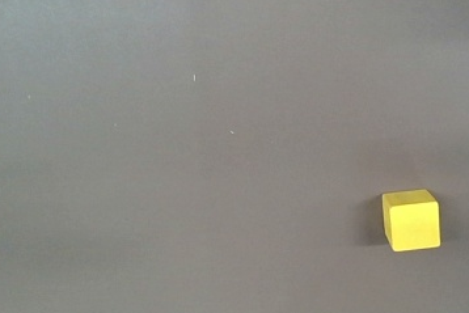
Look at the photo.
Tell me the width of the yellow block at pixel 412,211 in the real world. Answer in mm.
55 mm
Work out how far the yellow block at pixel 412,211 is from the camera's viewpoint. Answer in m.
0.507 m
